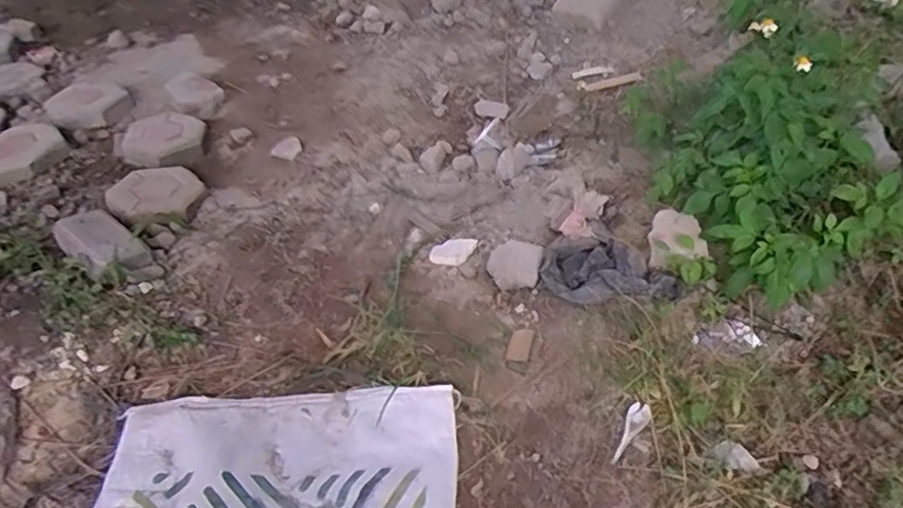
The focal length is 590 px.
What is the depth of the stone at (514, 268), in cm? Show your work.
Edges: (486, 262), (542, 262)
Physical size parallel to the image plane ~ 11.1 cm
Size in the image = 542 - 486 = 56 px
Depth = focal length * physical size / size in the image = 590 * 11.1 / 56 = 116.9 cm
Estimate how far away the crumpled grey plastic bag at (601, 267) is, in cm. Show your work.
Edges: (540, 276), (675, 277)
Physical size parallel to the image plane ~ 25.3 cm
Size in the image = sqrt((675 - 540)**2 + (277 - 276)**2) = 135 px
Depth = focal length * physical size / size in the image = 590 * 25.3 / 135 = 110.6 cm
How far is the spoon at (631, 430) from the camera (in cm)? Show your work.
Edges: (635, 401), (615, 464)
Physical size parallel to the image plane ~ 10.4 cm
Size in the image = sqrt((635 - 615)**2 + (464 - 401)**2) = 66 px
Depth = focal length * physical size / size in the image = 590 * 10.4 / 66 = 93.0 cm
